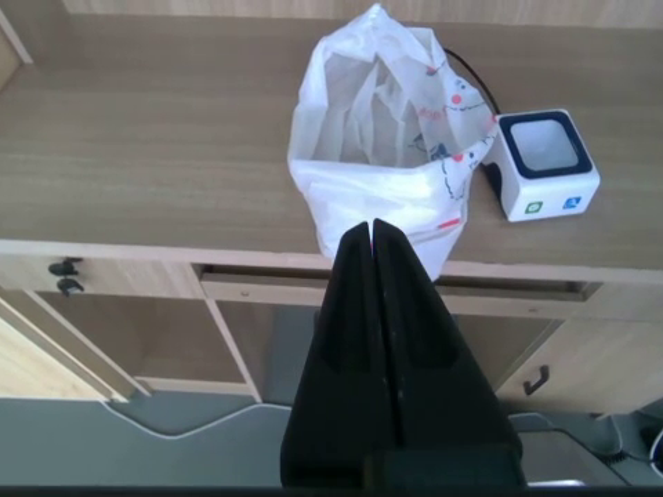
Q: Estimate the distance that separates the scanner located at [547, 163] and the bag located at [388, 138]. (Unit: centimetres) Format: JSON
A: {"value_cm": 16.4}
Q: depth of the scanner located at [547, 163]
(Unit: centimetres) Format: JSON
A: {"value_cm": 41.9}
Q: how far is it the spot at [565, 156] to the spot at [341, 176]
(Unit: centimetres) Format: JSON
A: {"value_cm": 21.6}
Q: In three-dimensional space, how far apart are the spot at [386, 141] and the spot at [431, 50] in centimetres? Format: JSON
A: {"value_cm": 10.1}
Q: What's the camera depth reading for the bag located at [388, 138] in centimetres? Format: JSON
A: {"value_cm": 50.2}
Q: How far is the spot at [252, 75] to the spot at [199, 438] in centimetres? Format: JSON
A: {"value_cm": 70.2}
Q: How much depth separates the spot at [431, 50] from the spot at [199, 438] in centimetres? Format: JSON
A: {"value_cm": 43.0}
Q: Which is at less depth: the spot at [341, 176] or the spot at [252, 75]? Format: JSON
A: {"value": "spot at [341, 176]"}
